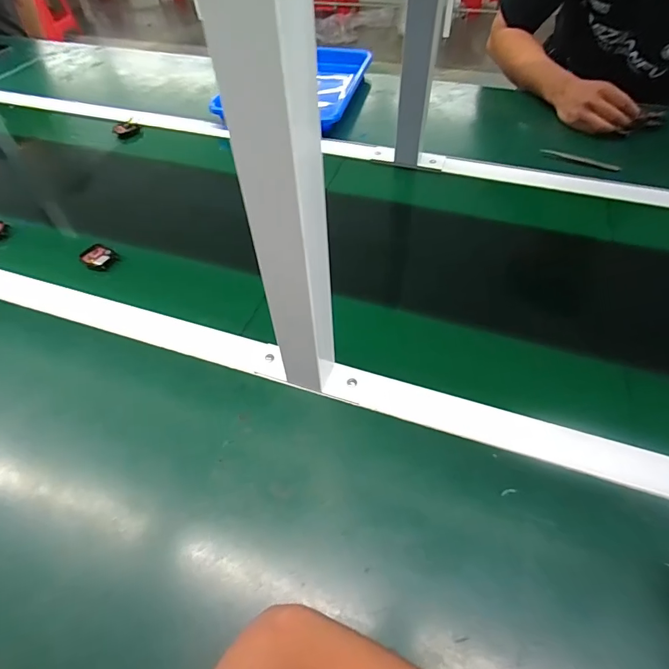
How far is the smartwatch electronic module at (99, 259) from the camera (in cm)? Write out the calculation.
Endpoints: (79, 257), (119, 257)
True span ~ 5.4 cm
Span in the image = 119 - 79 = 40 px
Focal length ~ 420 px
Depth = focal length * true span / span in the image = 420 * 5.4 / 40 = 56.7 cm
